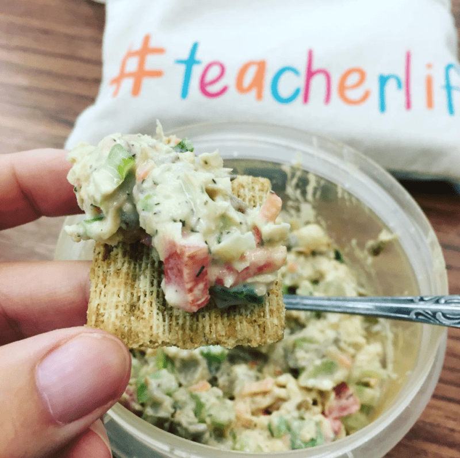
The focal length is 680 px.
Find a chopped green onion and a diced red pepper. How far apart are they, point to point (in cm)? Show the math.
Chopped green onion: at (234, 295), depth: about 16.7 cm
Diced red pepper: at (254, 266), depth: about 16.6 cm
Offset across the image: about 0.9 cm
Depth offset = 16.7 - 16.6 = 0.1 cm
Total distance = sqrt(offset across the image^2 + depth offset^2) = sqrt(0.9^2 + 0.1^2) = 0.9 cm
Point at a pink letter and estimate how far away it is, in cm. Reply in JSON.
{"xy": [311, 75], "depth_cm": 26.3}
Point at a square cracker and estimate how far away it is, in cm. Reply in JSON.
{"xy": [164, 323], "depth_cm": 16.7}
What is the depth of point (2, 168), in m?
0.208
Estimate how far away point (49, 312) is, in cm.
20.7
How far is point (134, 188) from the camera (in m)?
0.166
